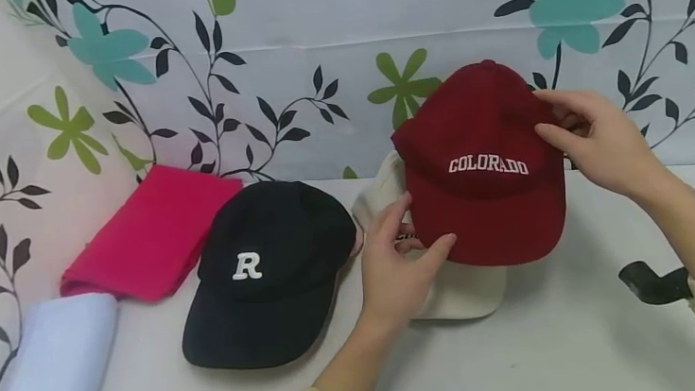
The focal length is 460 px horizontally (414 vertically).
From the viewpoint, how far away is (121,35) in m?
0.562

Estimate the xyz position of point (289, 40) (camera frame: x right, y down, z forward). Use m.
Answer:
(-0.072, -0.215, 0.550)

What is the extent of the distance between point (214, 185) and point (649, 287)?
583 millimetres

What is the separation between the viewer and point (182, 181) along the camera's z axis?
28.70 inches

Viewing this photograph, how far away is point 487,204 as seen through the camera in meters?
0.447

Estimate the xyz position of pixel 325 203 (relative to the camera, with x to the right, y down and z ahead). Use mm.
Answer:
(-27, 10, 589)

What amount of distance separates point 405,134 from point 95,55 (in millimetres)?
410

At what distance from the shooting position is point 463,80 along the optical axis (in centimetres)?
44.8

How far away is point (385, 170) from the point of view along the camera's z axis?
1.890 ft

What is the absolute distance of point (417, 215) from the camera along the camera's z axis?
48.3 centimetres

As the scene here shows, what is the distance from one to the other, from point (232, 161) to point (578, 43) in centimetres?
52.3

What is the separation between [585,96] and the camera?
400mm

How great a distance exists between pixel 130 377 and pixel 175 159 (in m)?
0.341

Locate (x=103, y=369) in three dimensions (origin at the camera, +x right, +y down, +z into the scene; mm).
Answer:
(-257, 201, 534)

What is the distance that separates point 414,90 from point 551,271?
298 mm

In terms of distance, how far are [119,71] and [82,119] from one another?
3.77 inches

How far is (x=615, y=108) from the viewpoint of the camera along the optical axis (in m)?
0.378

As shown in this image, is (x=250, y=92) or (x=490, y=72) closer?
(x=490, y=72)

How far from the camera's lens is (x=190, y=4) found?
520 mm
